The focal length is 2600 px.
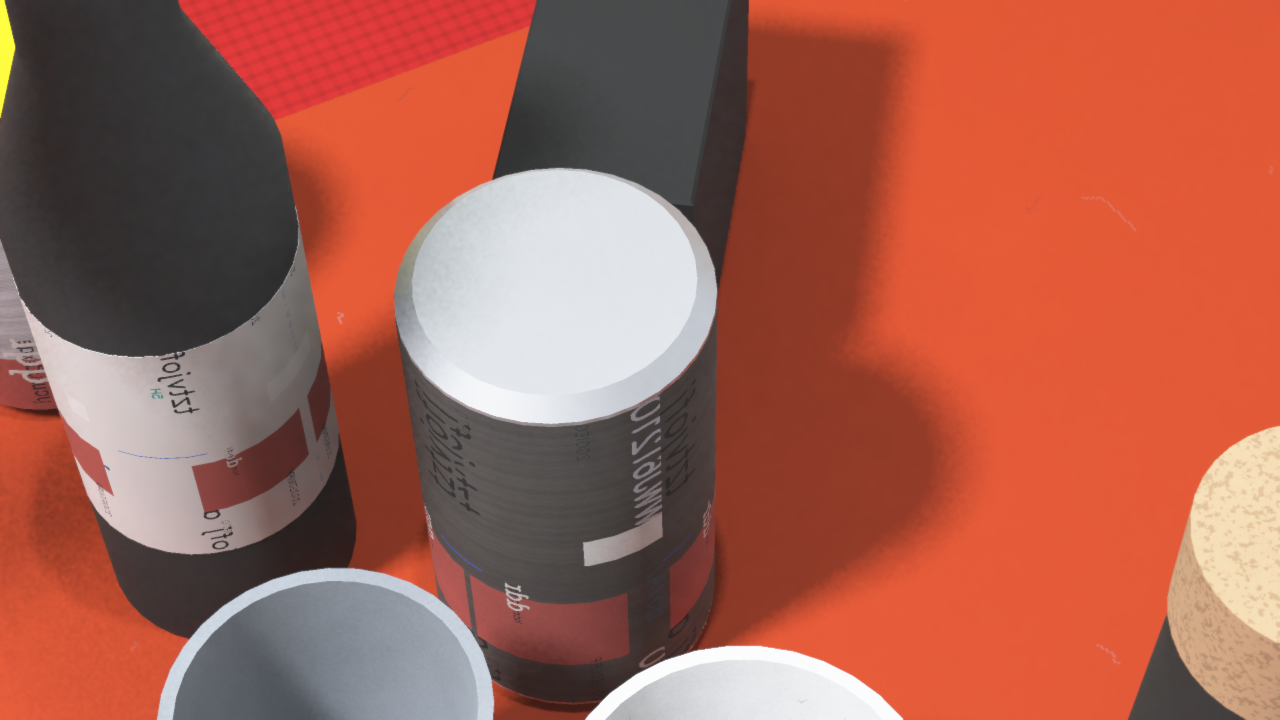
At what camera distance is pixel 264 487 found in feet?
1.889

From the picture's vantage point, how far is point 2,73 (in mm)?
597

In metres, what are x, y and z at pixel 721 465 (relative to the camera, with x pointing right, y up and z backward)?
(0.020, -0.026, -0.648)

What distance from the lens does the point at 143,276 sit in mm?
508

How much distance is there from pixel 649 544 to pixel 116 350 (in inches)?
4.72

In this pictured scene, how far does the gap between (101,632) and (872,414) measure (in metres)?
0.197

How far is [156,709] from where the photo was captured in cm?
61.0

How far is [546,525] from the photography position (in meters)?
0.542

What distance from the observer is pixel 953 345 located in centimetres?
66.8

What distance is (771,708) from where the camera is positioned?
52.8 cm

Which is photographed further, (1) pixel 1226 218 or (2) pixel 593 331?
(1) pixel 1226 218

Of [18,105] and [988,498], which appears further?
[988,498]

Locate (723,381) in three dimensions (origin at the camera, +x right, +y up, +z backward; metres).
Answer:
(0.021, -0.005, -0.663)

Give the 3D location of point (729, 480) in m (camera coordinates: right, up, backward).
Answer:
(0.022, -0.030, -0.645)

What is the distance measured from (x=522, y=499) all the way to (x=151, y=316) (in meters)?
0.084

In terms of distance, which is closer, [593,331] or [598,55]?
[593,331]

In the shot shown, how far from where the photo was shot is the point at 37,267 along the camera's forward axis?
1.680 feet

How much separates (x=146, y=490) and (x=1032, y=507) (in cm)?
21.6

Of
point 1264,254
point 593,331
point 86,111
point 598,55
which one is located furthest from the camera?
point 1264,254

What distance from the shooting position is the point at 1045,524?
636mm

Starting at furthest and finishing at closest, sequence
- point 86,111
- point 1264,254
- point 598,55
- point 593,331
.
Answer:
point 1264,254
point 598,55
point 593,331
point 86,111

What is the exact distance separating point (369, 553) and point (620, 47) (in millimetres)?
137

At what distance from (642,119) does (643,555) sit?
10.4 centimetres
